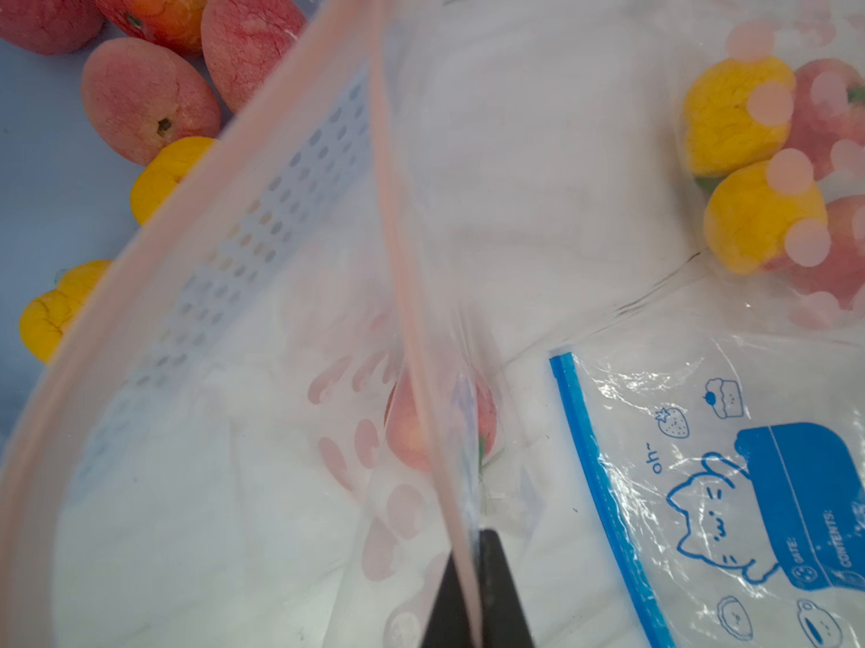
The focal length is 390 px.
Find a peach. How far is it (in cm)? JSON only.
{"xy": [151, 103], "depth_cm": 20.1}
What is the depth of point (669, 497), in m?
0.26
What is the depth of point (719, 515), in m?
0.26
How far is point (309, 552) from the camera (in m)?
0.24
